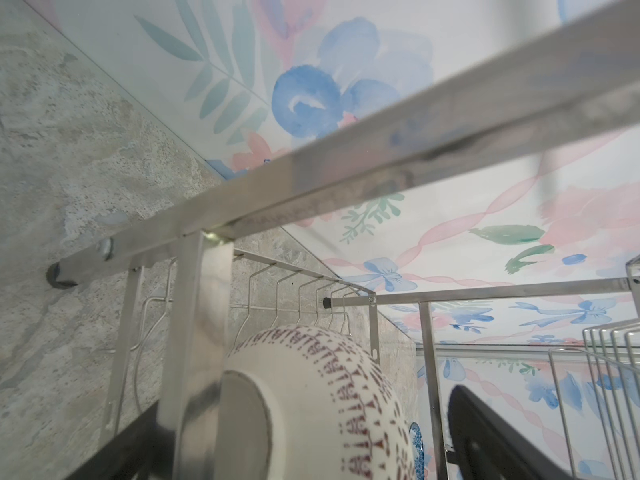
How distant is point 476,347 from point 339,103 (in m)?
0.825

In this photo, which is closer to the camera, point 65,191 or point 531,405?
point 65,191

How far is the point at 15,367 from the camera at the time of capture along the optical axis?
0.141m

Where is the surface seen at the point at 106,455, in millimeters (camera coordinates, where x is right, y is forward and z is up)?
(-51, 63, -48)

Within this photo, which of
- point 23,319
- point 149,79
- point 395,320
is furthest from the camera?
point 395,320

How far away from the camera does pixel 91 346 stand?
16.9cm

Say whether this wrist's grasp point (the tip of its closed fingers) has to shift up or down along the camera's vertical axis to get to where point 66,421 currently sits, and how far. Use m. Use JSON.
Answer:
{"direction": "down", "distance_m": 0.046}

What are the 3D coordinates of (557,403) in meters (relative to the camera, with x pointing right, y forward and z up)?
(0.581, 0.649, -0.372)

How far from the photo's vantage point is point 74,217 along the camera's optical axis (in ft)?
0.567

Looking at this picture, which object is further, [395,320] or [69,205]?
[395,320]

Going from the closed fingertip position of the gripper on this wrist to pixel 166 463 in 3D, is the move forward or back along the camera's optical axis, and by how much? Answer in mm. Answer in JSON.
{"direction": "back", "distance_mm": 23}

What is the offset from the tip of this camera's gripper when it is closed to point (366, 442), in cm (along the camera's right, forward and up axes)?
(1.8, 0.1, -1.4)

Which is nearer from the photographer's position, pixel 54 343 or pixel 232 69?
pixel 54 343

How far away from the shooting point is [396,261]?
437mm

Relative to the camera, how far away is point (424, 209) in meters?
0.323

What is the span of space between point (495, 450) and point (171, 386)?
89 millimetres

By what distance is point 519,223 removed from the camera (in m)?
0.328

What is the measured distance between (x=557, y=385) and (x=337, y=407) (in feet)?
2.920

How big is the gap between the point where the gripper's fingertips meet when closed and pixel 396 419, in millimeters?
41

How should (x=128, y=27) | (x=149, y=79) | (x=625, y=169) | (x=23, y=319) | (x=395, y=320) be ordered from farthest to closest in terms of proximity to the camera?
(x=395, y=320), (x=625, y=169), (x=149, y=79), (x=128, y=27), (x=23, y=319)

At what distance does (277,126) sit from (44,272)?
0.190 m

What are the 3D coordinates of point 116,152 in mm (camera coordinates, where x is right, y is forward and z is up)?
(-150, 200, 60)

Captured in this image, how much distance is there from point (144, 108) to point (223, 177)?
0.085 metres

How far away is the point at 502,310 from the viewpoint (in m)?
0.566

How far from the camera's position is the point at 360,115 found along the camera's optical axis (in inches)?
9.08

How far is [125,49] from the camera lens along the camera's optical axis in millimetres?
202

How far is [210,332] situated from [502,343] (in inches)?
35.72
